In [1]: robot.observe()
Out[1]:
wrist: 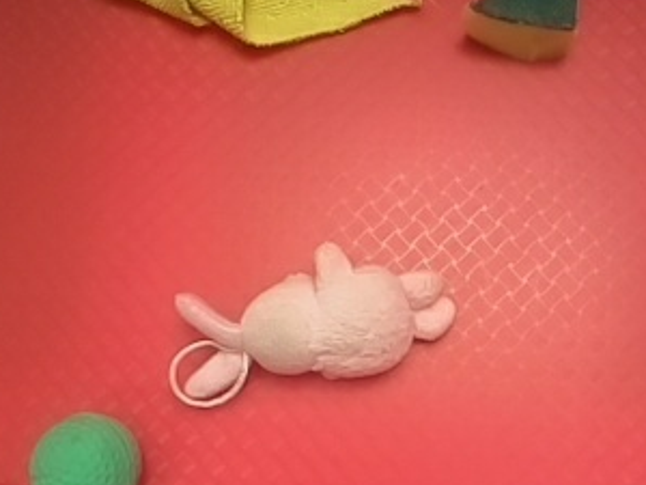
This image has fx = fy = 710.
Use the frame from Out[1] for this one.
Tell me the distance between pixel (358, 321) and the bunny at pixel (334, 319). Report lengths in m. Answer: roughly 0.009 m
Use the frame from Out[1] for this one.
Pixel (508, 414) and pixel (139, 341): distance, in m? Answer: roughly 0.164 m
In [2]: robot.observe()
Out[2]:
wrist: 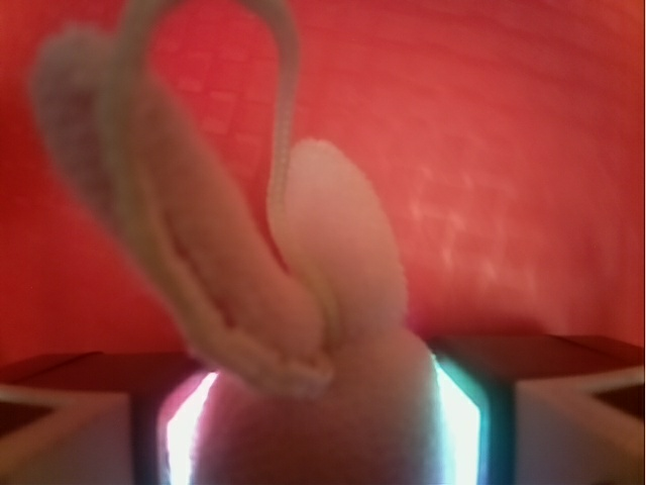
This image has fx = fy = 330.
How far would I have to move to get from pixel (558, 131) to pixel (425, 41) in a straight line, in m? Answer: roughly 0.047 m
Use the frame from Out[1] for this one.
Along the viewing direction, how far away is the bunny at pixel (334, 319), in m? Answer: roughly 0.284 m
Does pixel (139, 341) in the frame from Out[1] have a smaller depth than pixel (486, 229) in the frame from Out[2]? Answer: no
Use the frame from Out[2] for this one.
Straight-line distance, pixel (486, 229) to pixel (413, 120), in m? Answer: roughly 0.037 m
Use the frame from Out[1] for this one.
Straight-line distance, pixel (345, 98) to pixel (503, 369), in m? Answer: roughly 0.142 m
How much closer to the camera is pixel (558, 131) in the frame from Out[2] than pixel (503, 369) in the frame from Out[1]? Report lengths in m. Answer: 0.207 m
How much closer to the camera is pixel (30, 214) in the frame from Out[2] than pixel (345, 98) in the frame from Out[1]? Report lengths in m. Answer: 0.237 m
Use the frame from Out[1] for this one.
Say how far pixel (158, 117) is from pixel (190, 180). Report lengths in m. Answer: roughly 0.034 m
